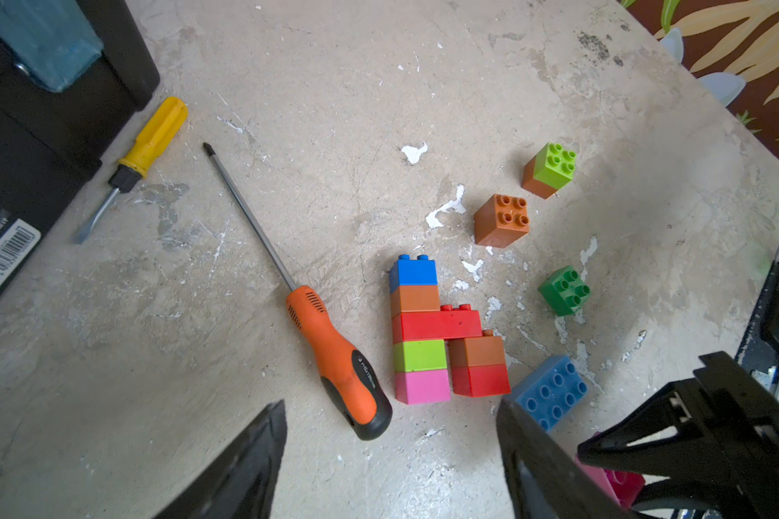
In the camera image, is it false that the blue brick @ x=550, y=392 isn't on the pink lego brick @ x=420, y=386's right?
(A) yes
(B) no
A
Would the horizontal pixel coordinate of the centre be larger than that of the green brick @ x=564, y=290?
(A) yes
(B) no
B
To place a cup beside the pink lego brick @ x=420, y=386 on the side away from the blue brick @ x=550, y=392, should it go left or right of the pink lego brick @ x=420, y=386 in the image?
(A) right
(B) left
B
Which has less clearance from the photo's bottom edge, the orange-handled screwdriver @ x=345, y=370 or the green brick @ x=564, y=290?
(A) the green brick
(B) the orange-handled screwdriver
B
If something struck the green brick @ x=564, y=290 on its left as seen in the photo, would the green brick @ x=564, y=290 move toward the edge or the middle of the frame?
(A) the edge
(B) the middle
A
